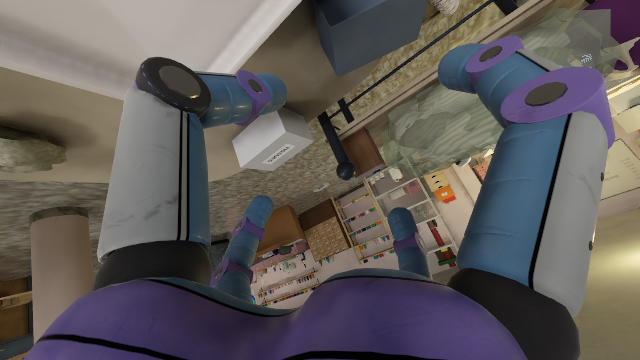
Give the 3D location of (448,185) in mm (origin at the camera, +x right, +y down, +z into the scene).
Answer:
(2260, 97, 4053)

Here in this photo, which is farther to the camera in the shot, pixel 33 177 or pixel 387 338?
pixel 33 177

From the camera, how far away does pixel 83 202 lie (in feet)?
5.830

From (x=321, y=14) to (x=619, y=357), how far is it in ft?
7.216

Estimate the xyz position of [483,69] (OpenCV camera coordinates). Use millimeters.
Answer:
(66, -45, 93)

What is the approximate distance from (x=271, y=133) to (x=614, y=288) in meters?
2.863

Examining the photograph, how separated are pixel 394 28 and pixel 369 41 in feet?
0.117

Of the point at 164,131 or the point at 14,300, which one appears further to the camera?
the point at 14,300

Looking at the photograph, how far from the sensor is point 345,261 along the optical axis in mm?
5383

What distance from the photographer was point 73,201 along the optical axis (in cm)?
171.7

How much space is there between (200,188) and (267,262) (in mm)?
6252

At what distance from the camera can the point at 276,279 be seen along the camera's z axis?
6.390 meters

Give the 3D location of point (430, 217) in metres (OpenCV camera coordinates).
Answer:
(2.138, 0.726, 4.458)

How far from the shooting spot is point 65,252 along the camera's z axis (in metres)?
1.625

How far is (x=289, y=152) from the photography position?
51.8cm

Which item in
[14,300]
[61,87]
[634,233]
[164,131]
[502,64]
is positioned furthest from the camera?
[634,233]

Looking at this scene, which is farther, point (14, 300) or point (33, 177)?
point (14, 300)

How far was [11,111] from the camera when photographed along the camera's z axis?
0.282 m

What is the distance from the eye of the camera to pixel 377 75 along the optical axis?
5.752 ft

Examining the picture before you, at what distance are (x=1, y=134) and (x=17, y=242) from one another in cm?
276.5

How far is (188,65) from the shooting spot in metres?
0.235

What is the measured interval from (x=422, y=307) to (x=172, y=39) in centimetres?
27.1

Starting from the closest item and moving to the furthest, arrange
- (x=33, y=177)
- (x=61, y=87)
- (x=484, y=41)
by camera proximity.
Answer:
(x=61, y=87) < (x=33, y=177) < (x=484, y=41)
